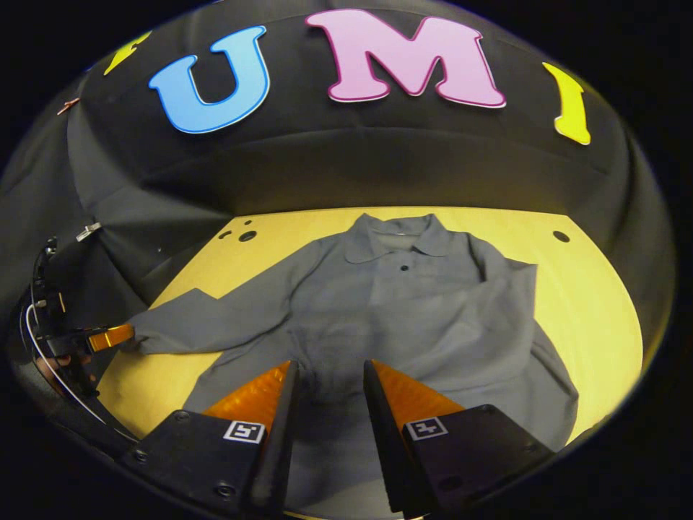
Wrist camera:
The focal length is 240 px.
Checking: how far is the grey collared shirt at (408,289) from my camera right now? Measure in m. Format: JSON
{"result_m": 0.362}

Checking: how far is the point at (397,152) from my camera right now? Measure in m. Format: JSON
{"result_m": 0.452}

Checking: how far is the point at (237,227) from my camera right now? Measure in m. Format: JSON
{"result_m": 0.656}

Checking: how far is the point at (144,211) from my camera right now? Measure in m. Format: JSON
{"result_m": 0.522}

